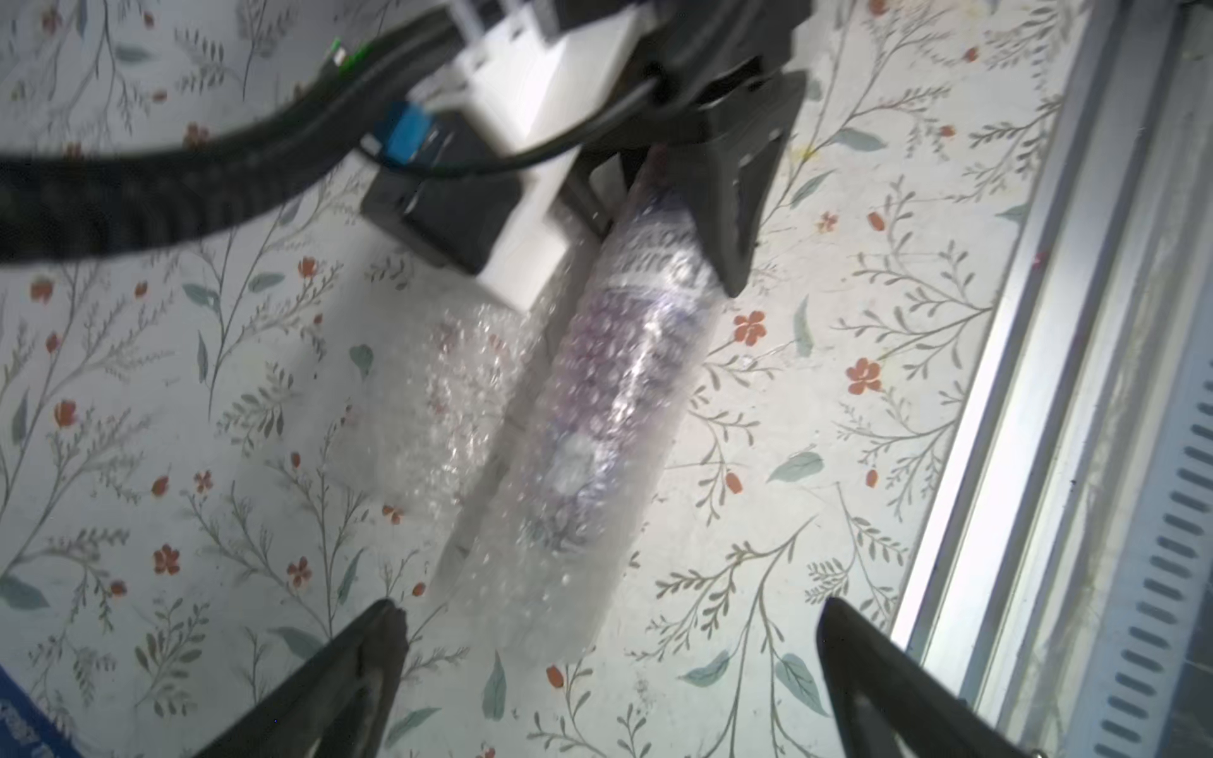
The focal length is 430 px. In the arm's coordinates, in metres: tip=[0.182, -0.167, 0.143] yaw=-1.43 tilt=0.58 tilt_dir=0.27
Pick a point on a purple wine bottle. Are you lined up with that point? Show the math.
Purple wine bottle: at (618, 368)
Going straight down, the gripper lands at: (625, 525)
Offset right in the image: about -0.001 m
Offset up in the image: about 0.062 m
Image right, in the arm's axes = (cos(yaw), sin(yaw)) = (cos(-1.43), sin(-1.43)) = (0.140, -0.990)
Image up, in the arm's axes = (-sin(yaw), cos(yaw)) = (0.990, 0.140)
Move = offset right * image right + offset up * image up = -0.001 * (0.140, -0.990) + 0.062 * (0.990, 0.140) = (0.061, 0.010) m
Target = tip + move = (0.182, -0.167) + (0.061, 0.010) = (0.243, -0.157) m
Distance to move = sqrt(0.061^2 + 0.010^2) = 0.062 m
Lined up (within 0.02 m)? 0.062 >= 0.02, so no
